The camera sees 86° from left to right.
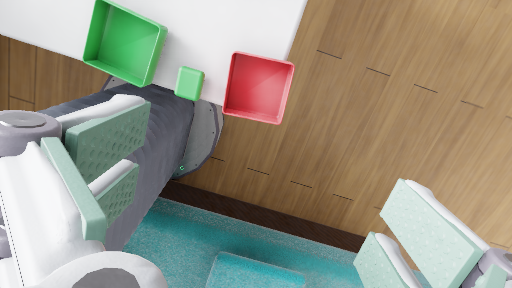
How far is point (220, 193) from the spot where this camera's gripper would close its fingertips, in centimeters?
164.7

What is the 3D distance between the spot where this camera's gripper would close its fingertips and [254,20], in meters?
0.47

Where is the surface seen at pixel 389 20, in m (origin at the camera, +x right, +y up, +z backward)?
(0.663, 0.613, -1.367)

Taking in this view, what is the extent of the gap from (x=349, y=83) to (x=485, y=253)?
1.50m

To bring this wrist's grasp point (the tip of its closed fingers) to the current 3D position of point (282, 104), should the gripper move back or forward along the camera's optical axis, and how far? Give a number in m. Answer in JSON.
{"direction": "forward", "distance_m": 0.438}

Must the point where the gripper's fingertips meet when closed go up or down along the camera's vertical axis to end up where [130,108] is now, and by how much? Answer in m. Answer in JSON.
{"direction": "up", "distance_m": 0.034}

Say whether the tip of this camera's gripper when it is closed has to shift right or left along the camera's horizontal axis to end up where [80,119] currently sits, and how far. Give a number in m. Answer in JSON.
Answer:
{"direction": "left", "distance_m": 0.053}

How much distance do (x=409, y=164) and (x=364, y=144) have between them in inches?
12.12

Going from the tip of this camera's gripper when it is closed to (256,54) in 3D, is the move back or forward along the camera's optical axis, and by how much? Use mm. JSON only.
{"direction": "forward", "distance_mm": 415}

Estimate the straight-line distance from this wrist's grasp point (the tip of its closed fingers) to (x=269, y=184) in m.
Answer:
1.59

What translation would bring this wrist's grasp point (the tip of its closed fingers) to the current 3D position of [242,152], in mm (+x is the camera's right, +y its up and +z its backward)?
(-83, -29, -1504)

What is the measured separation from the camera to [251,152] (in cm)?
163.0

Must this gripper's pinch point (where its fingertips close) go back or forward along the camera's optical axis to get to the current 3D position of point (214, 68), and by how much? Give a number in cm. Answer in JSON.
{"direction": "forward", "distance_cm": 42.7}

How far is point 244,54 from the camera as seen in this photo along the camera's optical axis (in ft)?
1.64

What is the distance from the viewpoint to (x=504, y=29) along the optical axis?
136.9 cm

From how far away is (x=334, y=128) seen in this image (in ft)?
5.14

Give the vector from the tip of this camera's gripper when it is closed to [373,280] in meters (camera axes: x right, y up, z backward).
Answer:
(0.048, -0.038, 0.008)

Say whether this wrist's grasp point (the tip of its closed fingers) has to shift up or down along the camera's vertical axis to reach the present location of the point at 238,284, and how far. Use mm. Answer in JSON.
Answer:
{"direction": "down", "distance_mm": 477}

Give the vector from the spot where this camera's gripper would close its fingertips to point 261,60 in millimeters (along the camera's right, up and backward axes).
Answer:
(8, 186, -416)

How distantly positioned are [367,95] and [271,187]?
768 mm
